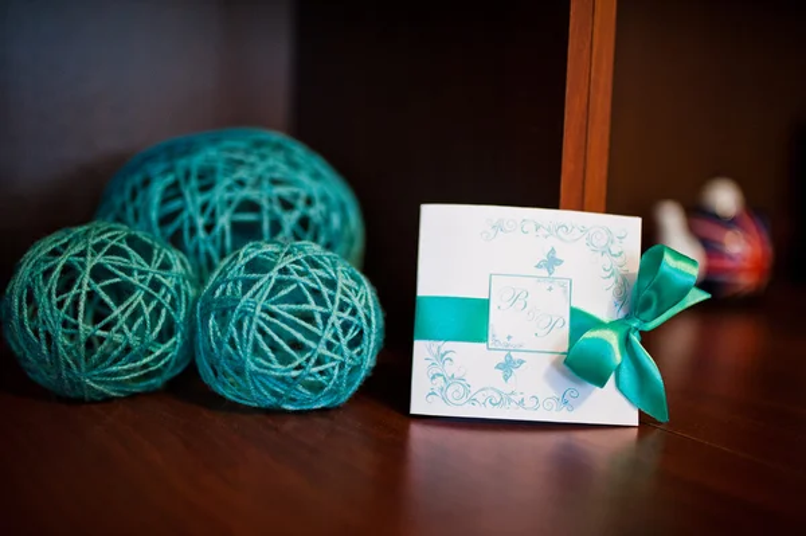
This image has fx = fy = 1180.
The white card seen at (516, 312) width in m?
=> 0.133 m.
Looking at the monogram square seen at (529, 313), how wide is it in m?
=> 0.044 m.
Tell me the distance between the teal ribbon seen at (591, 329) and the white card seen at (516, 312). Measure in m.
=> 0.042 m.
please estimate depth for the white card seen at (516, 312)
Measure in m.
=> 0.660 m.
